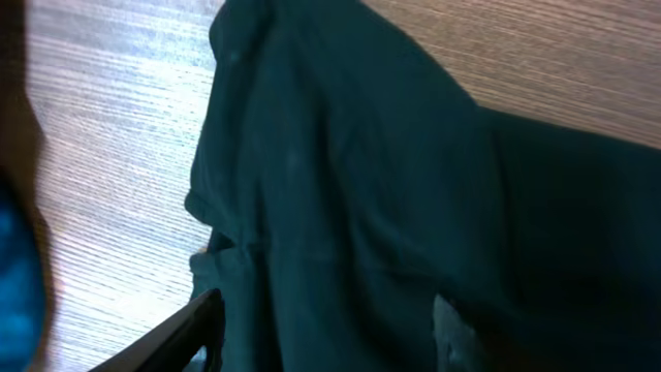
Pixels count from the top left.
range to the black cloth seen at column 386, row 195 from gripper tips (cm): 7.5
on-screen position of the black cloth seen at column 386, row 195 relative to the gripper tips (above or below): above
